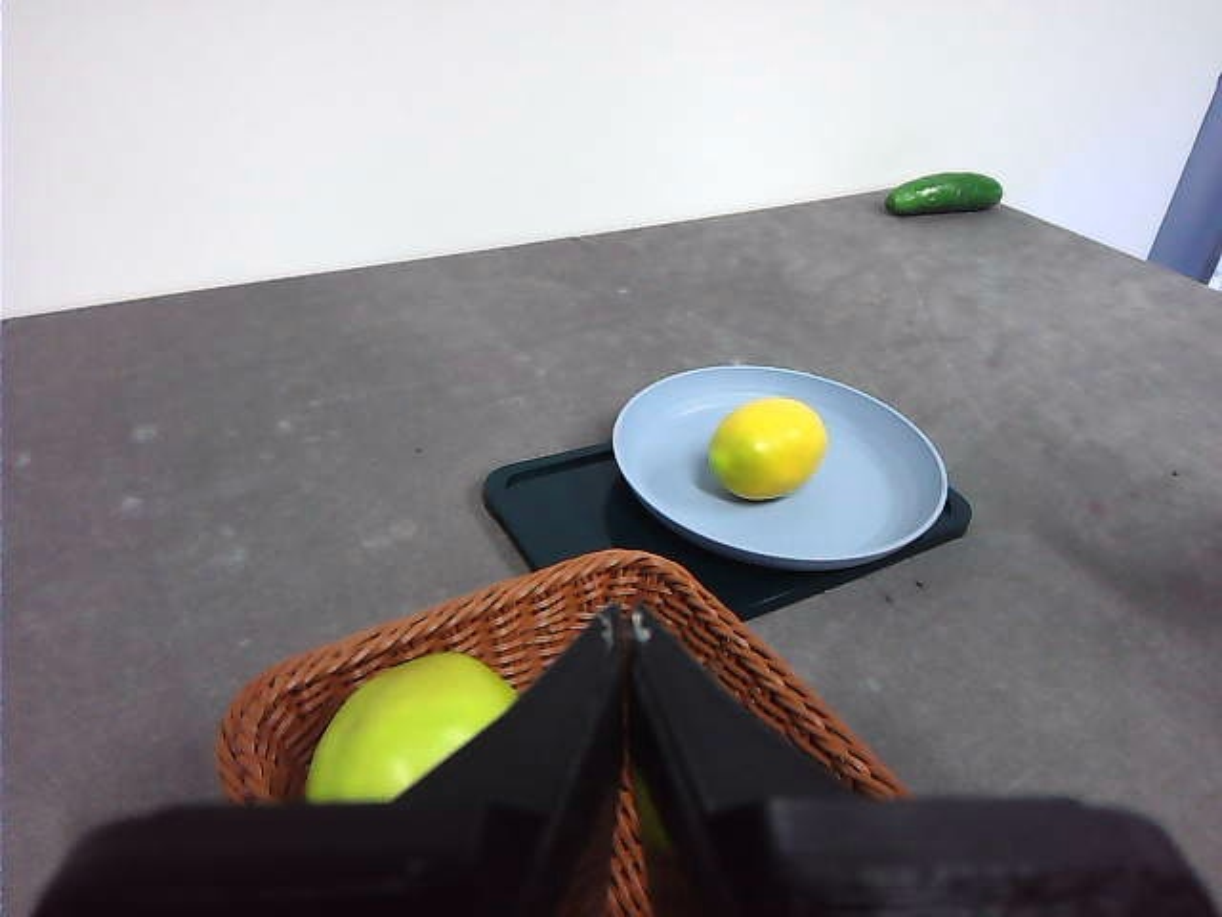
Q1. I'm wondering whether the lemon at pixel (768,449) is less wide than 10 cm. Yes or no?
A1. Yes

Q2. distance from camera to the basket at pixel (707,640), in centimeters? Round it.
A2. 36

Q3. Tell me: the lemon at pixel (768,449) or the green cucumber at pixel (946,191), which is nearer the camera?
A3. lemon

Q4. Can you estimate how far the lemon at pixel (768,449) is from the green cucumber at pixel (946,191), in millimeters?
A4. 656

